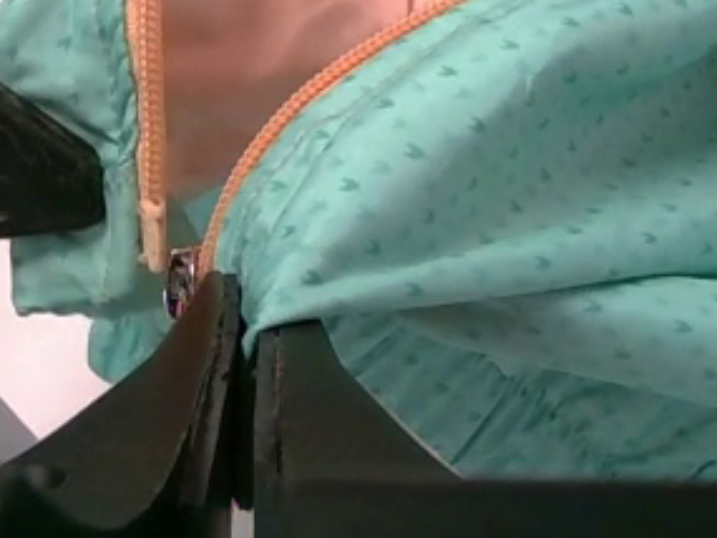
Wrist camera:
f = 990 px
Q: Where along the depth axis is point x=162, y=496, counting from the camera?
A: Maybe 7.0 cm.
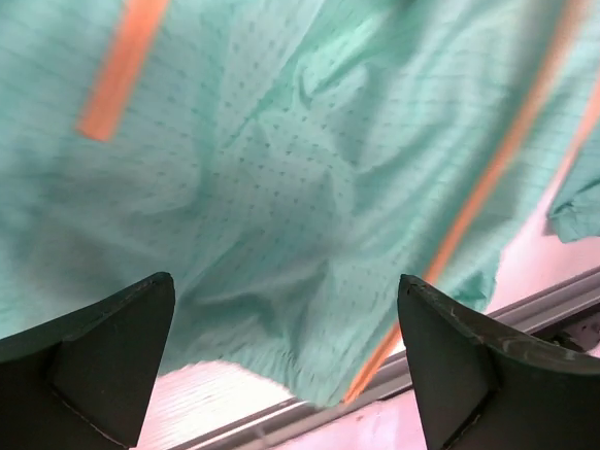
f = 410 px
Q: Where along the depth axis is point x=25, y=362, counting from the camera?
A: Maybe 7.0 cm.
